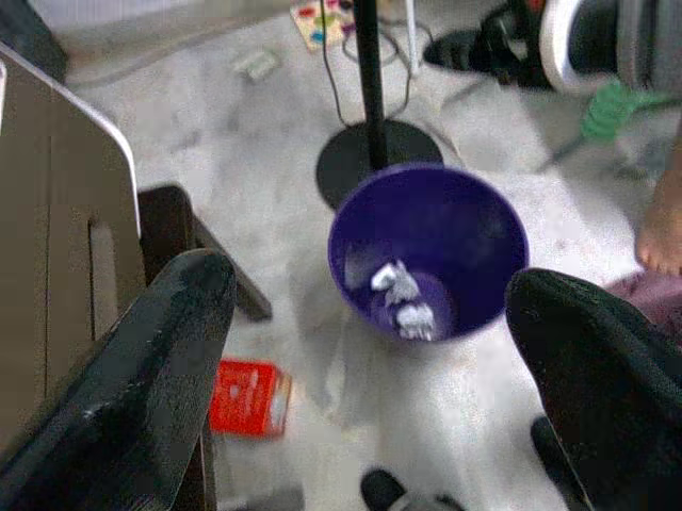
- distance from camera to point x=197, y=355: 7.8 cm
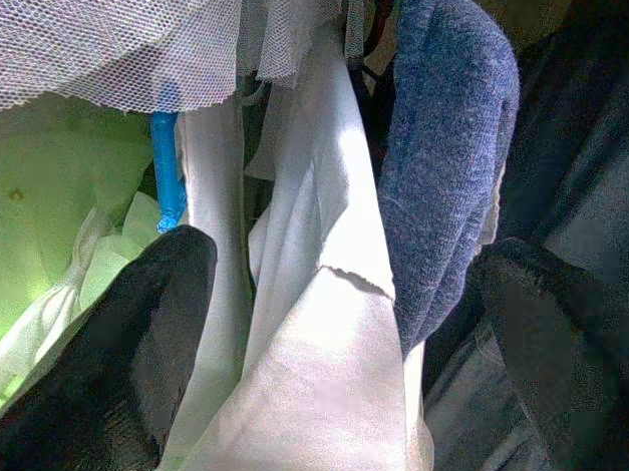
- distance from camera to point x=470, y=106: 10.8 cm
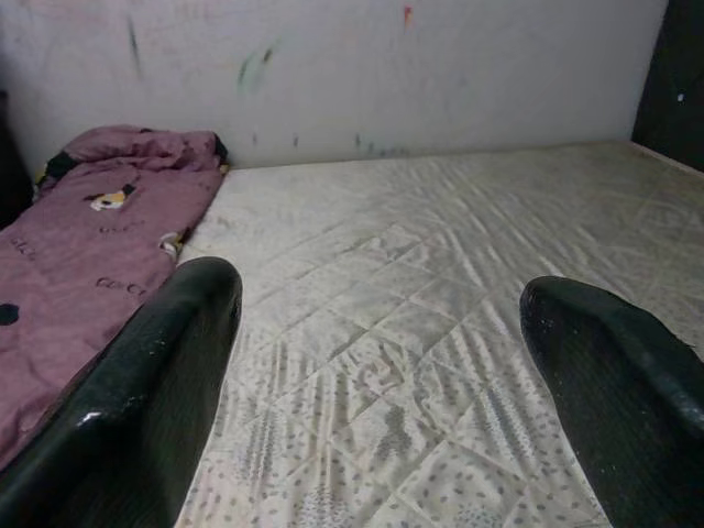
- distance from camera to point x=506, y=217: 95.9 cm
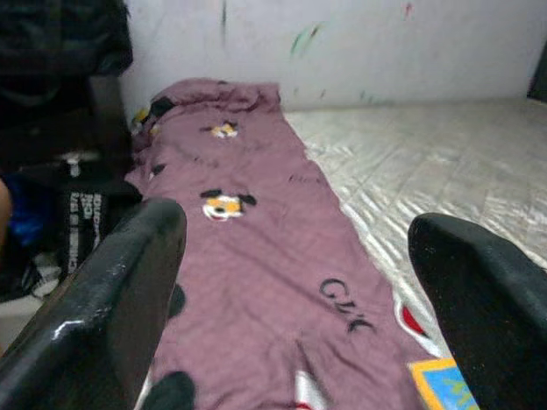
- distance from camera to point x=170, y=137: 109.5 cm
